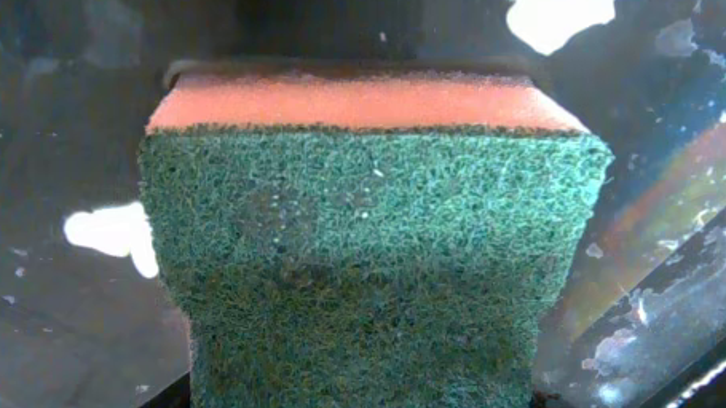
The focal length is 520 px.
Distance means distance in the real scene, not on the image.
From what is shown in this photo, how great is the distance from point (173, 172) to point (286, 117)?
0.048 ft

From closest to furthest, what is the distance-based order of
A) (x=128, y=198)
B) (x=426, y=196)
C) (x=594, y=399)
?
(x=426, y=196), (x=128, y=198), (x=594, y=399)

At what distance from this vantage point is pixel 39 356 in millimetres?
101

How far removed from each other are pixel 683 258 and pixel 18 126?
123 mm

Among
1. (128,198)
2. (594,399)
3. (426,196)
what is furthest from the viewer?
(594,399)

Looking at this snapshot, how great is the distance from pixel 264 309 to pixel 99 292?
0.046 m

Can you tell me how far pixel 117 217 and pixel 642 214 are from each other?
96 mm

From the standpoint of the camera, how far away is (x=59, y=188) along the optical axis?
0.087 metres

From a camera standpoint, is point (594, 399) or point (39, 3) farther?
point (594, 399)

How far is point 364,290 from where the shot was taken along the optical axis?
0.068 meters

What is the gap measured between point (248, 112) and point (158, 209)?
0.052 ft

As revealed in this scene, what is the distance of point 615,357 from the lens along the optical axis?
11.2 cm

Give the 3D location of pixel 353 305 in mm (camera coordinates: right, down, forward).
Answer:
(-1, 13, 69)

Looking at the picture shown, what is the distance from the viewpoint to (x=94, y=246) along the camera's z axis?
0.092 meters

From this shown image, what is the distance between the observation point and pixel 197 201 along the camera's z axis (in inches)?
2.43

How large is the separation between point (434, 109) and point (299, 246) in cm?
2.5

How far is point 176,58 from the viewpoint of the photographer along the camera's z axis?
0.263 ft

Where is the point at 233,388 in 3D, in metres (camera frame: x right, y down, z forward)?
(-0.018, 0.026, 0.073)

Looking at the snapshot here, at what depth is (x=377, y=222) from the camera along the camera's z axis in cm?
6.4

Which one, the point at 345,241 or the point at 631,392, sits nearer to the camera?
the point at 345,241

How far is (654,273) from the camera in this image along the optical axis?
104 millimetres

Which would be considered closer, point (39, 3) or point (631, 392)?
point (39, 3)

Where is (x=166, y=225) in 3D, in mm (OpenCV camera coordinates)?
(-24, 3, 63)
